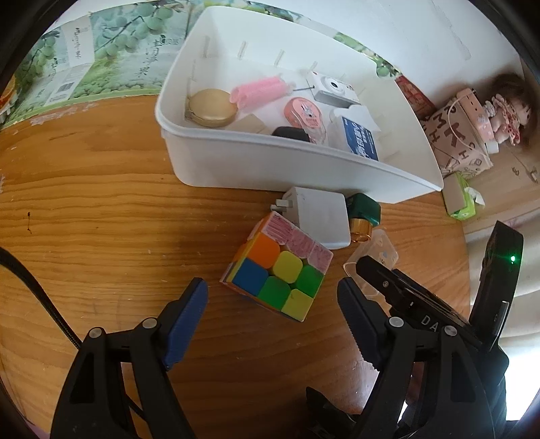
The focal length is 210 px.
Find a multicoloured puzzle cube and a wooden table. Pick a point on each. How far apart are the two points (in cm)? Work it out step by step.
Multicoloured puzzle cube: at (280, 274), depth ≈ 12.5 cm
Wooden table: at (101, 220), depth ≈ 13.5 cm
Offset in the image plane ≈ 15.6 cm
Depth offset = 13.5 − 12.5 = 1.0 cm
Total distance = √(offset in the image plane² + depth offset²) = √(15.6² + 1.0²) = 15.6 cm
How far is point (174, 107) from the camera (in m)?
0.121
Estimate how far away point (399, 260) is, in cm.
25.1
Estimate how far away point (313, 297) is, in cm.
12.9
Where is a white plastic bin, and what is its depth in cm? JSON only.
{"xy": [236, 162], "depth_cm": 13.4}
